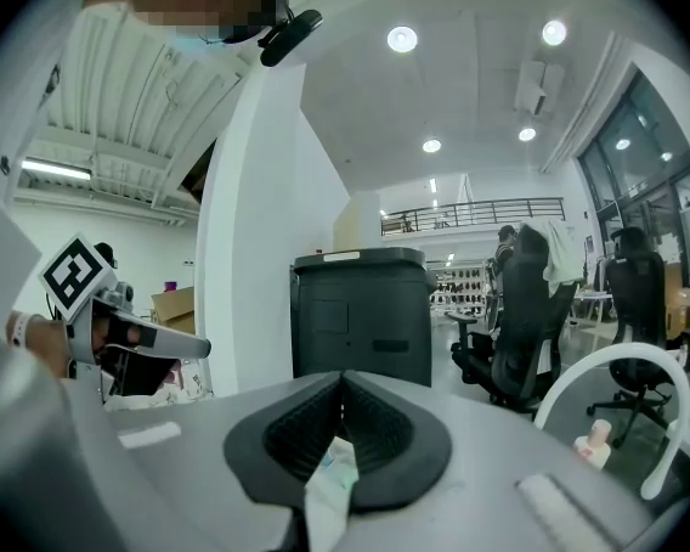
<question>Which one's further back, the surface at column 391, row 203 or the surface at column 450, row 127?</question>
<answer>The more distant is the surface at column 391, row 203.</answer>
<question>Depth to the surface at column 260, row 124, please.</question>
<answer>Around 0.54 metres.</answer>
<question>Depth estimate for the surface at column 289, row 159, please.</question>
<answer>0.70 metres or so.</answer>
<question>Distance of the surface at column 433, row 131 relative to the surface at column 260, row 124?</question>
<answer>Looks like 5.30 metres.</answer>
